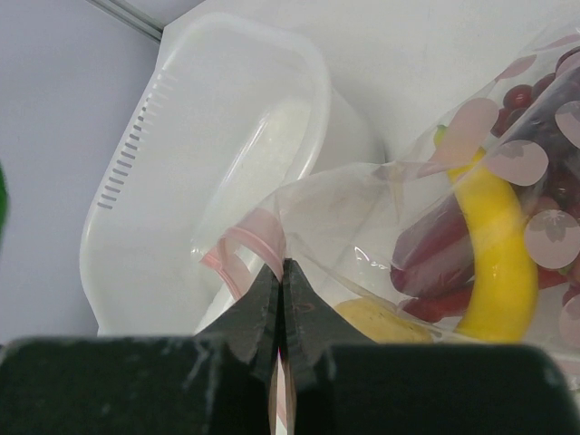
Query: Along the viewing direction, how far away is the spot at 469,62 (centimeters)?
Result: 35.9 cm
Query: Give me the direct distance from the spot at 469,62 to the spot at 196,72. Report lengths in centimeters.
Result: 28.5 cm
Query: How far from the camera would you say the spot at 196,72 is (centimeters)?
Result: 44.9 cm
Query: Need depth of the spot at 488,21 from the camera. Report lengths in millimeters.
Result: 356 mm
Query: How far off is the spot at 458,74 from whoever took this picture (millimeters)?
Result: 363 mm
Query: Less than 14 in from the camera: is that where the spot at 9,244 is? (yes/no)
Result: no
